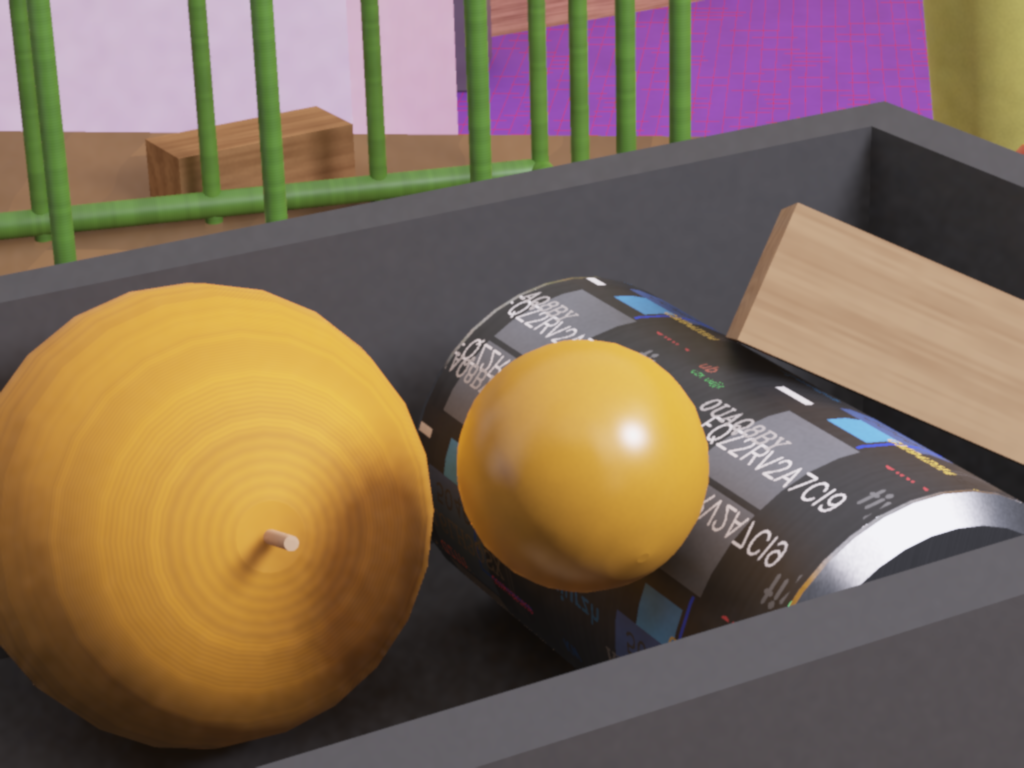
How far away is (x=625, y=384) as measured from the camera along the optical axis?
1.220 feet

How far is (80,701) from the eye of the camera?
16.23 inches

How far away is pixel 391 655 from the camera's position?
0.468m

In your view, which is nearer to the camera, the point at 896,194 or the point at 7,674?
the point at 7,674

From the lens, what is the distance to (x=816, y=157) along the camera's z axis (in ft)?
1.732

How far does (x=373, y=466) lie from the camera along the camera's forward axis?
412mm

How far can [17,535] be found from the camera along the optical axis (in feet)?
1.318

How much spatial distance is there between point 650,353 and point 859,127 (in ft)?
0.403

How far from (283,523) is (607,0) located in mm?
3428

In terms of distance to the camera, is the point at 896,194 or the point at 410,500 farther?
the point at 896,194

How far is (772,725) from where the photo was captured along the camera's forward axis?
0.317 m

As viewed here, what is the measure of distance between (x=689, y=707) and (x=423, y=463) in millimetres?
130

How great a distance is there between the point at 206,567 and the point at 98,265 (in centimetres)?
9.0

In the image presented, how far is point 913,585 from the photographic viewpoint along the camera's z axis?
33.5cm

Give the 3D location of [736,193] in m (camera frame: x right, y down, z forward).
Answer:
(0.048, -0.041, 0.521)

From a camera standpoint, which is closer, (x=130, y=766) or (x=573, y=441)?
(x=573, y=441)

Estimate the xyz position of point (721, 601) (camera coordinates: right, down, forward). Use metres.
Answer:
(0.033, 0.034, 0.380)
